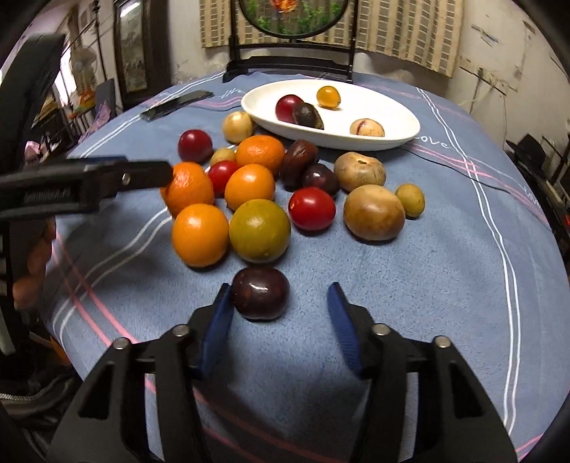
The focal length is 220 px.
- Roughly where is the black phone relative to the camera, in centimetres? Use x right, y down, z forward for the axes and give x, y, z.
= (-22.0, -26.8, 36.0)
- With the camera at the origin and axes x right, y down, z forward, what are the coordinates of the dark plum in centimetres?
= (-1.1, 3.0, 10.4)
